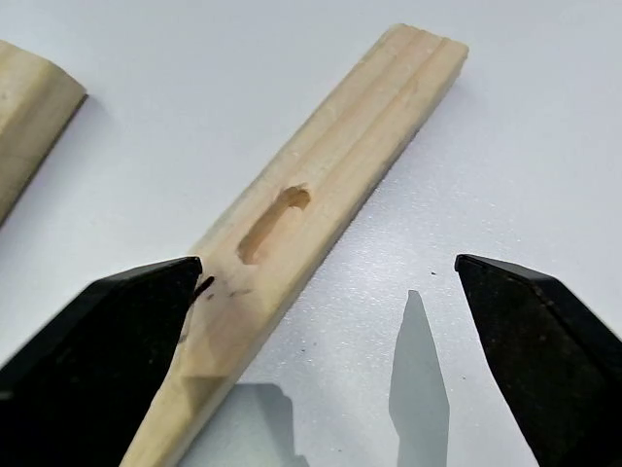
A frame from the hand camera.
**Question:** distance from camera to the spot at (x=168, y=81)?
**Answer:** Depth: 150 mm.

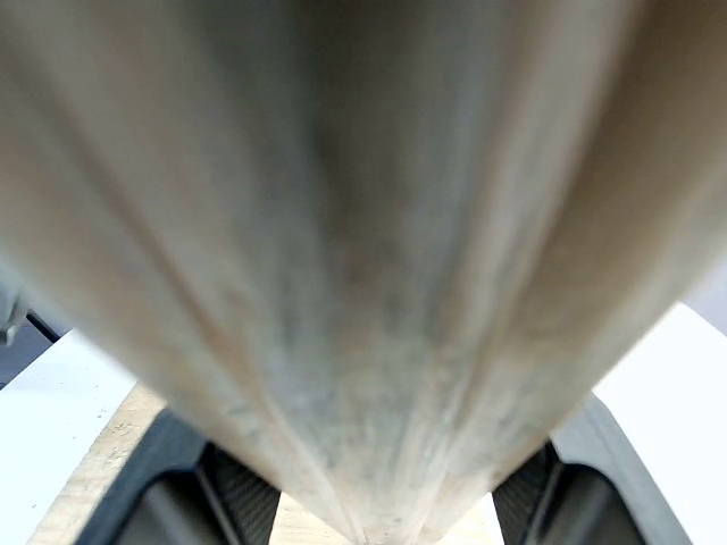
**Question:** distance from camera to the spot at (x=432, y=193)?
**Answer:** Depth: 51 mm.

